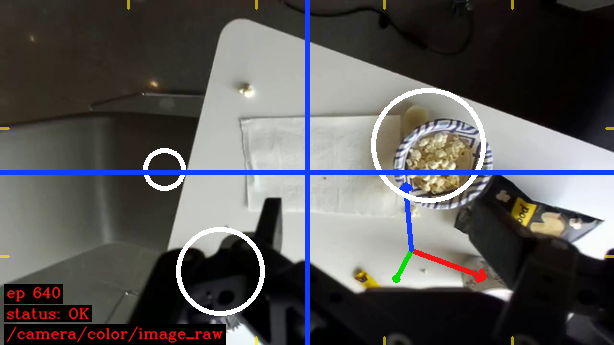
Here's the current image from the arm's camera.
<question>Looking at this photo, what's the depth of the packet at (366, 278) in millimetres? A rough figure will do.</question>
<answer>I'd estimate 674 mm.</answer>
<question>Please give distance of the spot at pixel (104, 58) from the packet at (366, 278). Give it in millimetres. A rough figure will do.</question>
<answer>Somewhere around 1460 mm.</answer>
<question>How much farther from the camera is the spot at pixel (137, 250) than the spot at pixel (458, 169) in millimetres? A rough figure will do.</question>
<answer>Around 1106 mm deeper.</answer>
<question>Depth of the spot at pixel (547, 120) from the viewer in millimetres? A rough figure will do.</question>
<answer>Estimated at 1242 mm.</answer>
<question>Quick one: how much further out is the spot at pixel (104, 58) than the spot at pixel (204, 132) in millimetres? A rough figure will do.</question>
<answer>It's 853 mm deeper.</answer>
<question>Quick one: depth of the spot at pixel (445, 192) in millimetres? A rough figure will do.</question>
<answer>586 mm.</answer>
